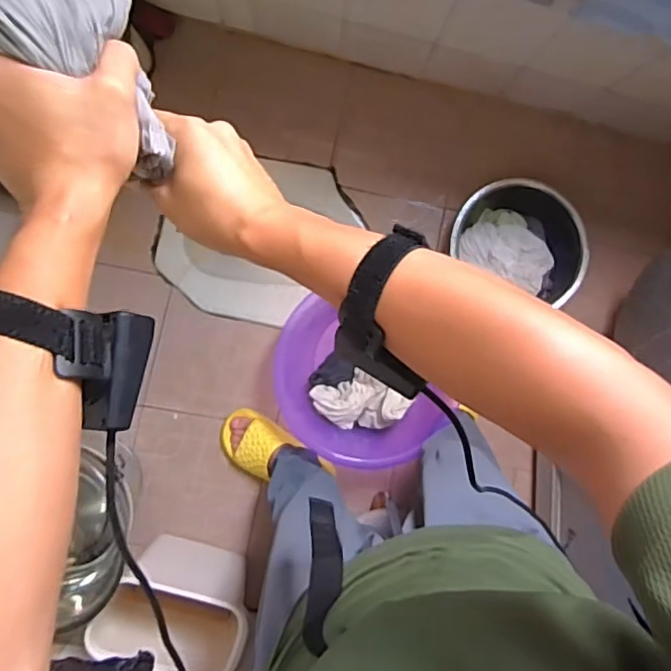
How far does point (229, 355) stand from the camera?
4.549 feet

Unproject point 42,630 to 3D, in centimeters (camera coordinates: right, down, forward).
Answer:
(-12.0, 12.1, 27.9)

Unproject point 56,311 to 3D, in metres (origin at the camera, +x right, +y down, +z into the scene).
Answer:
(-0.136, -0.016, 0.307)

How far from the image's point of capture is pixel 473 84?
1293 mm

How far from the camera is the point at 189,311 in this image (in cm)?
140.6

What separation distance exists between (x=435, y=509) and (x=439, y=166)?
3.225ft

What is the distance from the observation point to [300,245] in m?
0.348

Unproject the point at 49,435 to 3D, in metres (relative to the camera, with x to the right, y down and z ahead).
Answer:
(-0.128, 0.042, 0.291)

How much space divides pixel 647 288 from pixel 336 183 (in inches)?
29.91

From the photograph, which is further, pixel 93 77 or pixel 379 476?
pixel 379 476

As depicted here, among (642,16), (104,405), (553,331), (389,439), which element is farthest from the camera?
(389,439)

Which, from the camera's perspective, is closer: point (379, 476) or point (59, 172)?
point (59, 172)

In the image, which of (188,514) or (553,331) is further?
(188,514)

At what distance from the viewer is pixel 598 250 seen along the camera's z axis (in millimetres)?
1452

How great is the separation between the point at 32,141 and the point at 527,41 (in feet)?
3.508

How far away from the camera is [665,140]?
50.19 inches

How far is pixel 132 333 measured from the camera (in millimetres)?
366

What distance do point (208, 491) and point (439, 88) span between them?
1109 mm

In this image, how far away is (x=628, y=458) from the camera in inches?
9.83

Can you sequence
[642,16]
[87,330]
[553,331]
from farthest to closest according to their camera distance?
[642,16] → [87,330] → [553,331]

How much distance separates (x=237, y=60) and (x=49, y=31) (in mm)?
1169

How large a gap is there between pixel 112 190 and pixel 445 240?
1104mm

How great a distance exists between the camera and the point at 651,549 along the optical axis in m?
0.230
